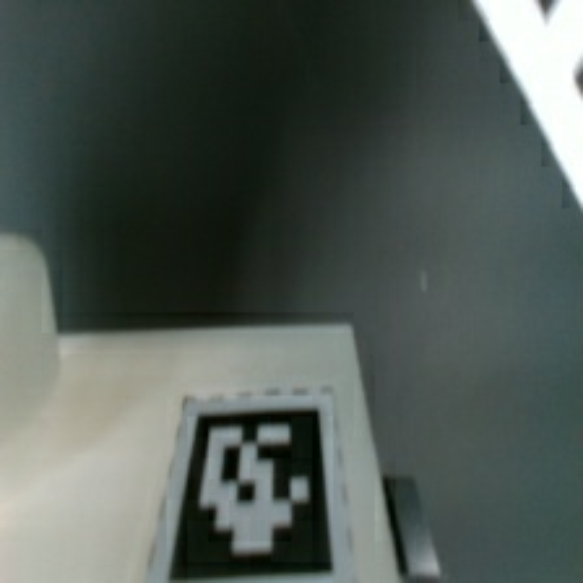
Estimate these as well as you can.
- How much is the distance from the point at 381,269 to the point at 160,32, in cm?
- 7.2 cm
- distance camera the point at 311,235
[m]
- 0.121 m
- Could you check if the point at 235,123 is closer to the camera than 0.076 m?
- no
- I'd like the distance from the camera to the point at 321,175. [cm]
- 11.8 cm
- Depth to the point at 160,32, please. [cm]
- 10.6 cm
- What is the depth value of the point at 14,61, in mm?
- 105 mm
